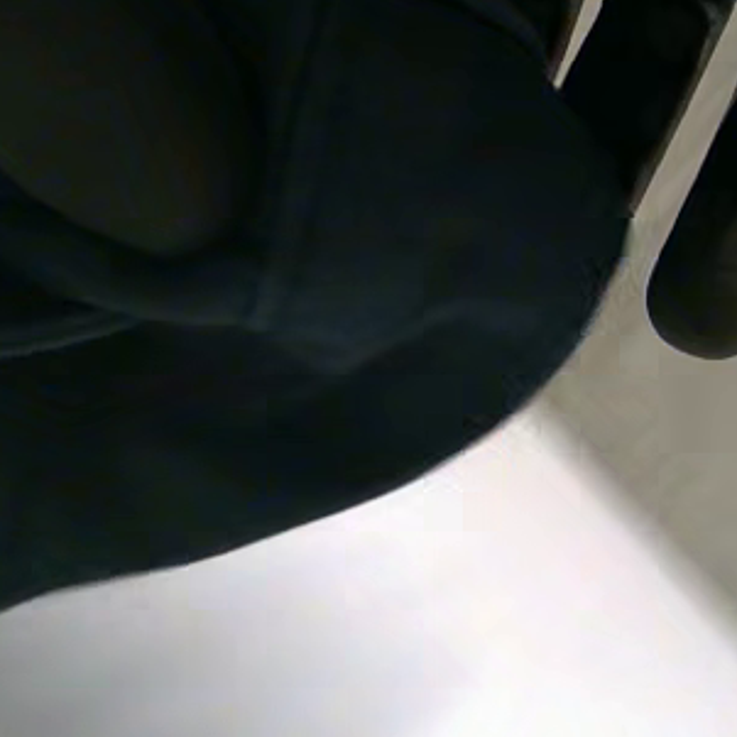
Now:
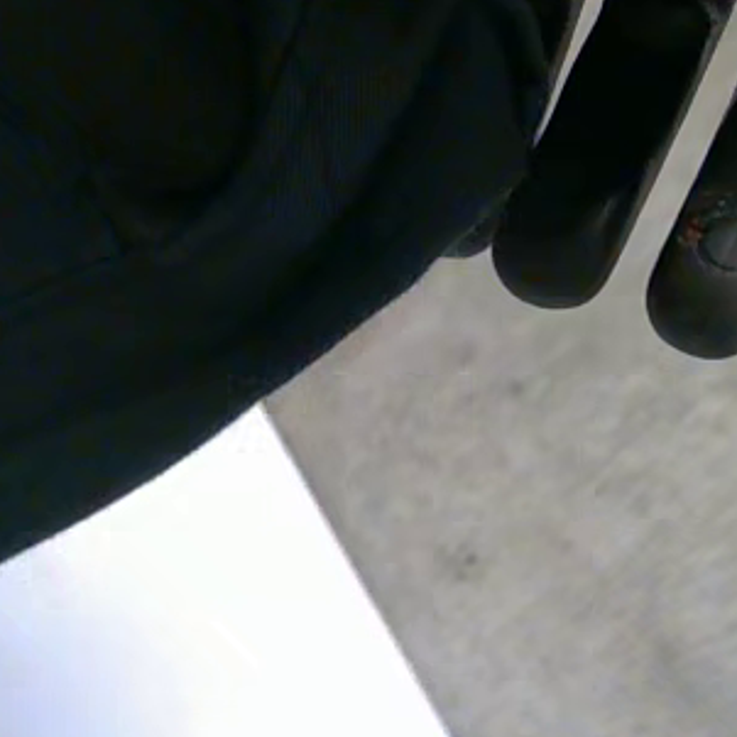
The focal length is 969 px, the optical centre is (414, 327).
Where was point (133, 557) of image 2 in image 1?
[496, 567]
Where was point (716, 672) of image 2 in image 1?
out of view
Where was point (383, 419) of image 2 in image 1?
[676, 398]
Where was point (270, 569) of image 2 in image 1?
[609, 567]
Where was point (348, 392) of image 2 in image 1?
[632, 379]
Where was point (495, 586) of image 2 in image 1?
out of view
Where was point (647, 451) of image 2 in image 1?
out of view
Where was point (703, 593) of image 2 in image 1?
out of view
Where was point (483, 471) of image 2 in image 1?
out of view
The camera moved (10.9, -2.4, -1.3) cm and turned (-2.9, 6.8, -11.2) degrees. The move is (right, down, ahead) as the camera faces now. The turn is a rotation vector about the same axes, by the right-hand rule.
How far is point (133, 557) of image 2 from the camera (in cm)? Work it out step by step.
Match in image 1: (496, 567)
Lens distortion: small
Corrected for the turn = (496, 567) rotated by (2.9, -6.8, 11.2) degrees = (338, 516)
Parallax in x = 338 − 133 = 205 px
Pixels from centre = 338 − 414 = -76 px
Depth = (focal length × move right − pixels from centre × move ahead) / parallax = (969 × 10.9 − (-76) × (-1.3)) / 205 = (10562.1 − 98.8) / 205 = 10463.3 / 205 = 51.0 cm
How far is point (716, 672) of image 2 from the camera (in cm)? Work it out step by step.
Match in image 1: out of view, so can't triangulate
Depth ≈ 57.9 cm
